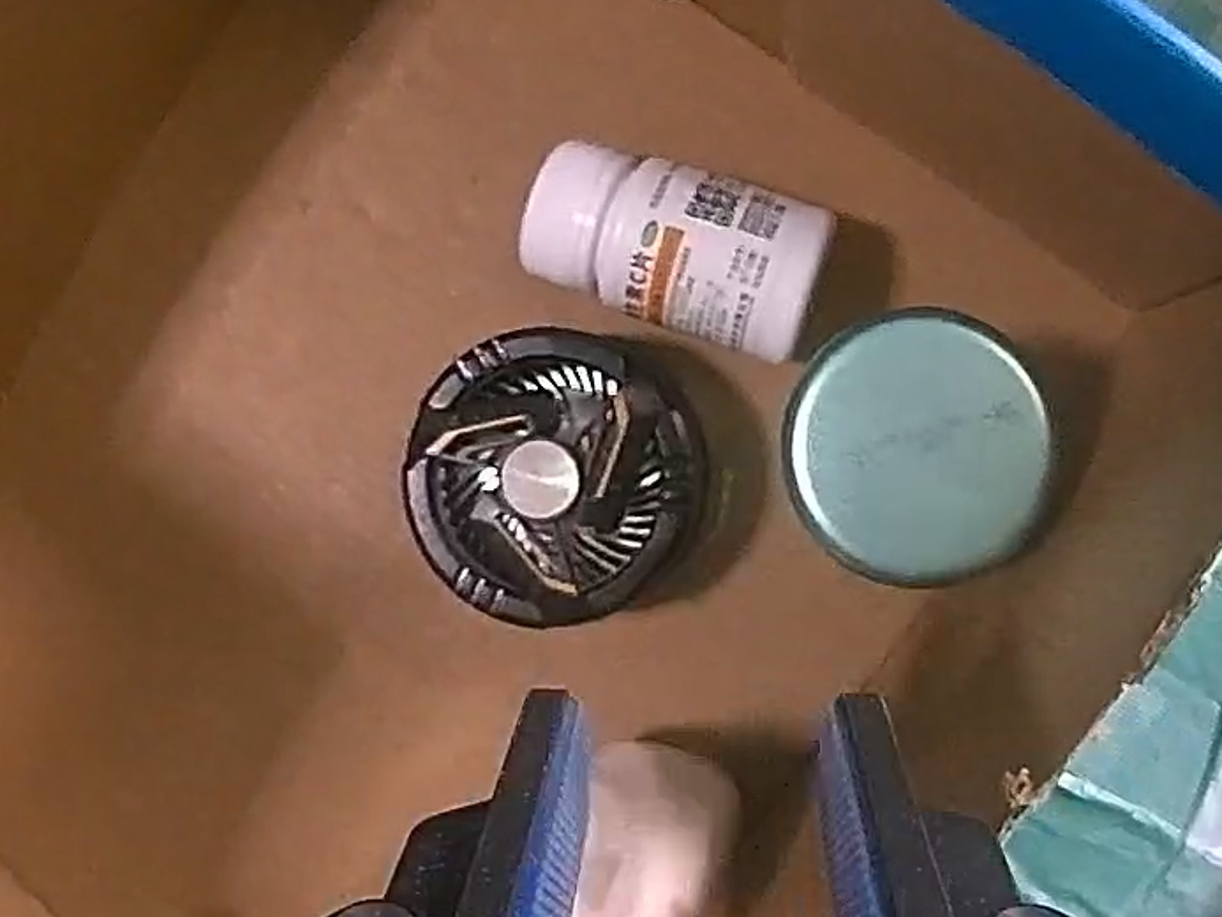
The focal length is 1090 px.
Does the teal round tin at pixel (919, 424) come in wider than 0.03 m? Write 1 for yes and 0 for no. -> 1
Look at the white pill bottle: is the teal round tin at pixel (919, 424) to its left or its right in the photo? -> Right
Moving the teal round tin at pixel (919, 424) horizontally to reach the box at pixel (164, 122): right or left? -> Left
